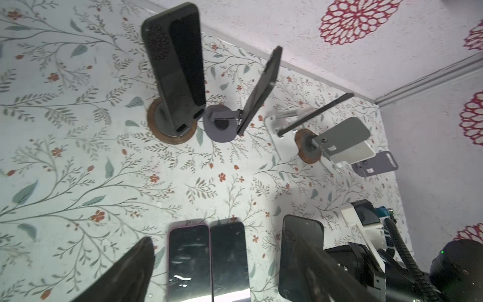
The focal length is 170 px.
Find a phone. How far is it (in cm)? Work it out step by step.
Position in the image: (188, 254)
Opposite edges: (168, 263), (210, 263)
Span in the image = 210 − 168 = 42 px
Physical span ≈ 6.9 cm
Depth = focal length × physical span / span in the image = 170 × 6.9 / 42 = 27.9 cm
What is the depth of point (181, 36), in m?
0.182
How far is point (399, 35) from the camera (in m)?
0.476
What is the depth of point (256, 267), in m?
0.332
